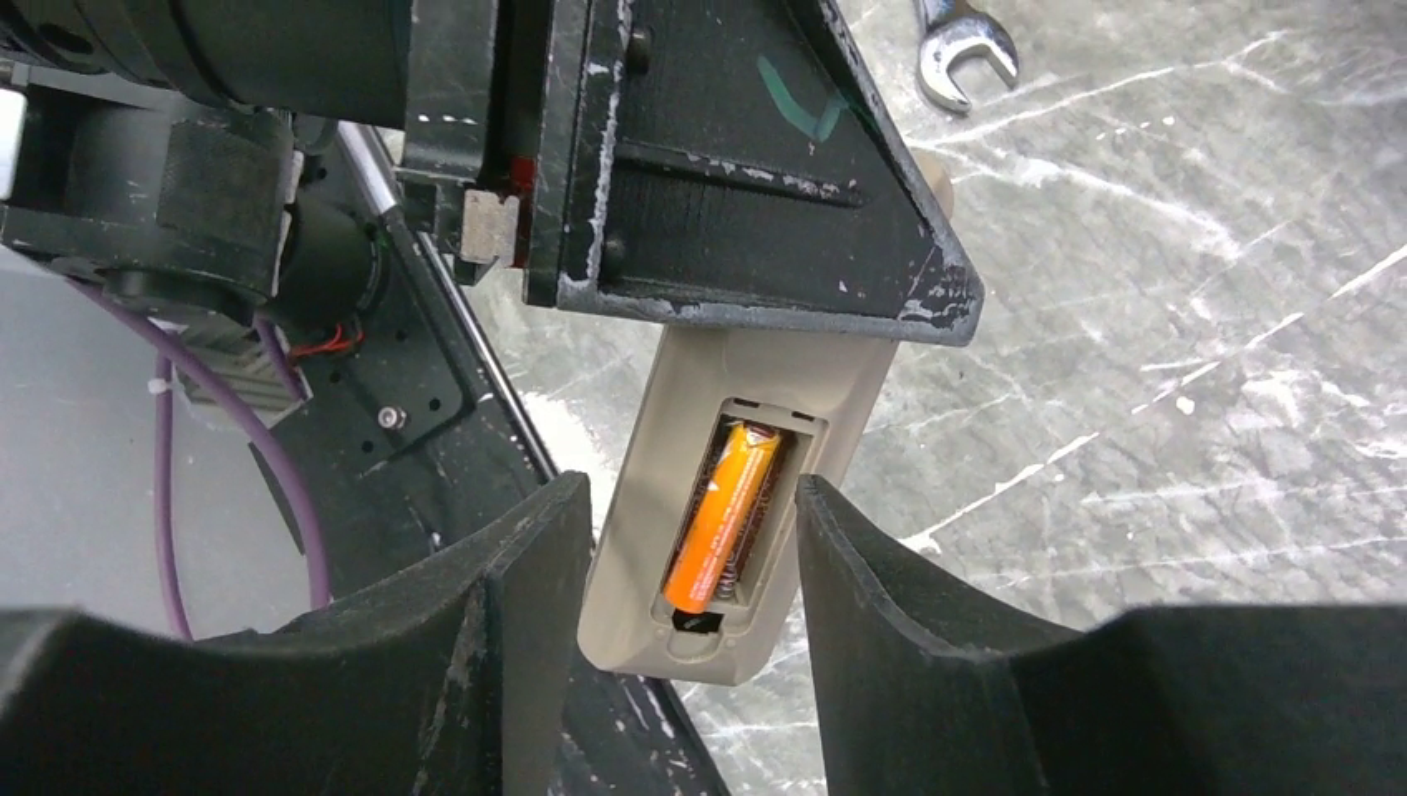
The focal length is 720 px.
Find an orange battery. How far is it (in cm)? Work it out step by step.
Location: (749, 448)
Opposite edges: (679, 609), (759, 427)
Apparent span = √((759 − 679)² + (609 − 427)²) = 199 px
Actual span ≈ 4.3 cm
Distance from the camera = focal length × actual span / apparent span = 720 × 4.3 / 199 = 15.6 cm
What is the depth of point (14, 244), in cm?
22.2
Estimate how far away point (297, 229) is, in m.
0.31
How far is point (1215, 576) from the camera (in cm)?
29.5
